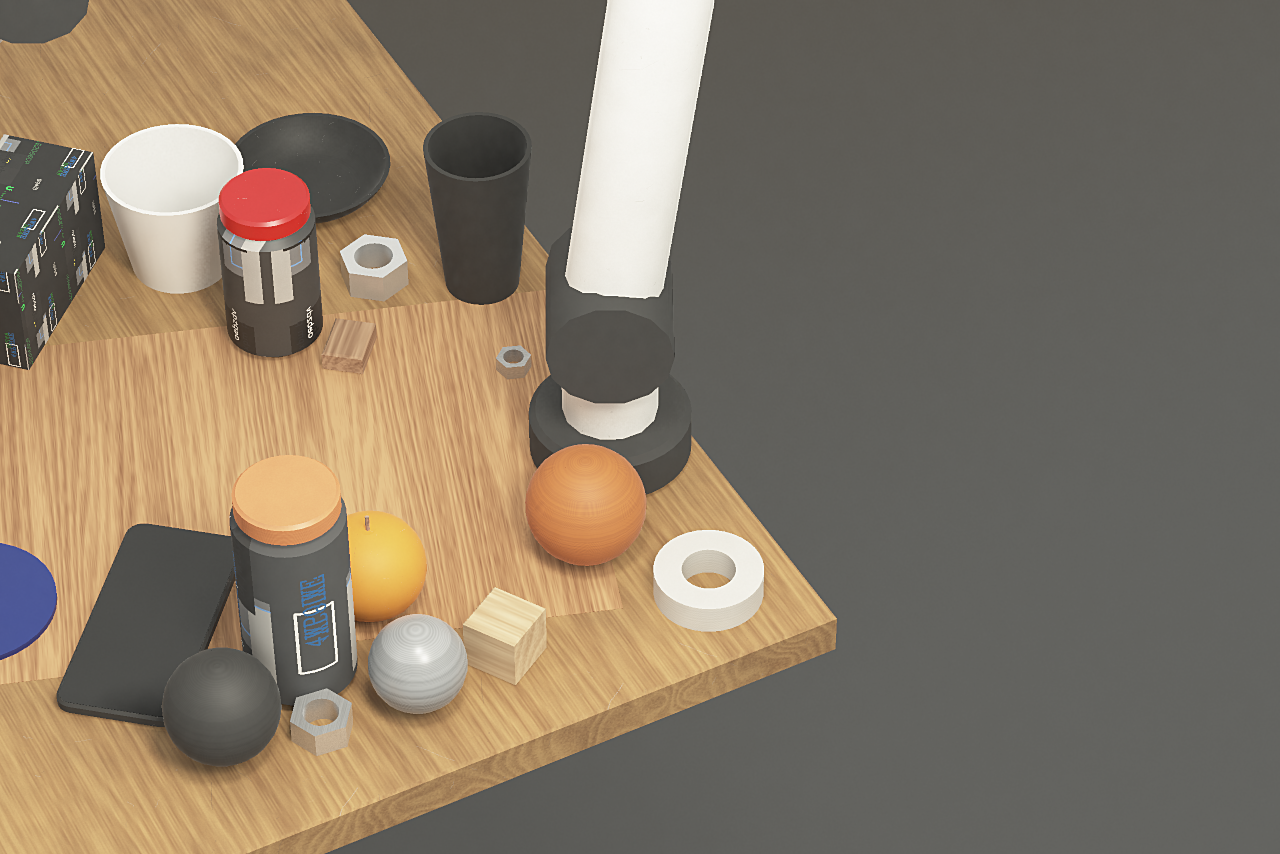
The distance from the camera to the bowl seen at (321, 159) exceeds that to the jar seen at (294, 574) by 0.43 meters.
The distance from the camera to the surface at (796, 155) exceeds that to the cup seen at (479, 202) by 1.37 meters.
Of the surface at (211, 550) and the surface at (1183, 307), the one in front from the camera's view is the surface at (211, 550).
The camera sees the ball seen at (417, 664) at a depth of 2.18 meters.
